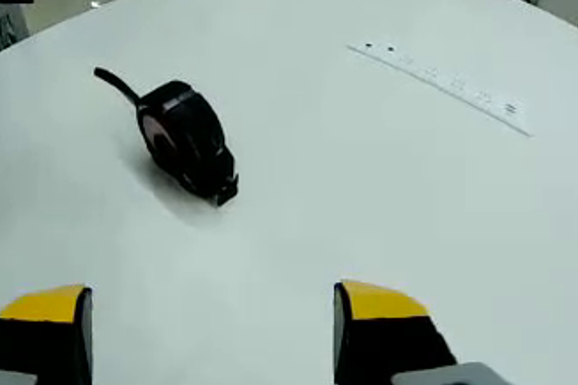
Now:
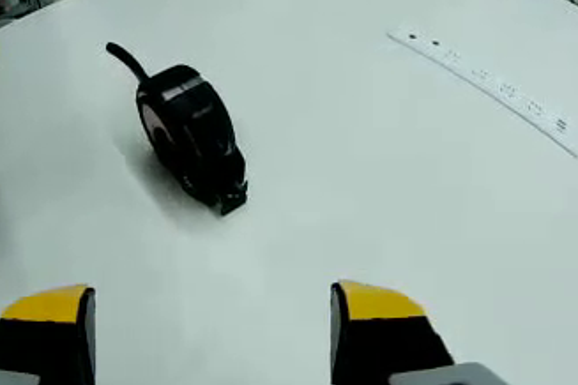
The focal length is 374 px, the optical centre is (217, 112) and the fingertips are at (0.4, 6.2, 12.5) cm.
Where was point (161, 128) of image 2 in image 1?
[163, 134]
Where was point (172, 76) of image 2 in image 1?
[168, 90]
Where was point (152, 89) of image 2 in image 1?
[153, 102]
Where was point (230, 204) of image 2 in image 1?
[224, 195]
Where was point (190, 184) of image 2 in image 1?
[189, 181]
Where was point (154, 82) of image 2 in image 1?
[153, 96]
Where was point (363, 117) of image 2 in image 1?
[332, 118]
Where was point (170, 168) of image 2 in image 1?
[168, 170]
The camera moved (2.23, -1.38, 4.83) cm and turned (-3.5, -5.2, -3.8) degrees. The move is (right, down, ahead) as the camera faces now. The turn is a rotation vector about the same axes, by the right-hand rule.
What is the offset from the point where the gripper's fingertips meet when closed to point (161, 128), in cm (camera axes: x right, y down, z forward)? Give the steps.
Same point in image 1: (163, 134)
Lens distortion: small
Without the rotation = (163, 134) rotated by (3.5, 5.2, 3.8) degrees = (197, 109)
Disparity in x = 197 - 161 = 36 px
Pixels from centre = 197 - 217 = -20 px
Depth = (focal length * move right - pixels from centre * move ahead) / disparity = (374 * 2.23 - (-20) * 4.83) / 36 = (834.02 - (-96.6)) / 36 = 930.62 / 36 = 25.9 cm
Right of the camera = (x - centre x) * depth / focal length = (161 - 217) * 25.9 / 374 = -3.9 cm
Down from the camera = (y - centre y) * depth / focal length = (128 - 112) * 25.9 / 374 = 1.1 cm
Offset = (right, down, depth) - fingertips = (-3.9, 1.1, 25.9) - (0.4, 6.2, 12.5) = (-4.3, -5.1, 13.4) cm
Is that point where the fingertips would close? no
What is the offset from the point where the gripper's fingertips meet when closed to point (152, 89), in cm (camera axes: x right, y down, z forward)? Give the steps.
Same point in image 1: (153, 102)
Lens distortion: small
Without the rotation = (153, 102) rotated by (3.5, 5.2, 3.8) degrees = (189, 76)
Disparity in x = 189 - 152 = 37 px
Pixels from centre = 189 - 217 = -28 px
Depth = (focal length * move right - pixels from centre * move ahead) / disparity = (374 * 2.23 - (-28) * 4.83) / 37 = (834.02 - (-135.24)) / 37 = 969.26 / 37 = 26.2 cm
Right of the camera = (x - centre x) * depth / focal length = (152 - 217) * 26.2 / 374 = -4.6 cm
Down from the camera = (y - centre y) * depth / focal length = (89 - 112) * 26.2 / 374 = -1.6 cm
Offset = (right, down, depth) - fingertips = (-4.6, -1.6, 26.2) - (0.4, 6.2, 12.5) = (-5.0, -7.8, 13.7) cm
Is that point where the fingertips would close? no
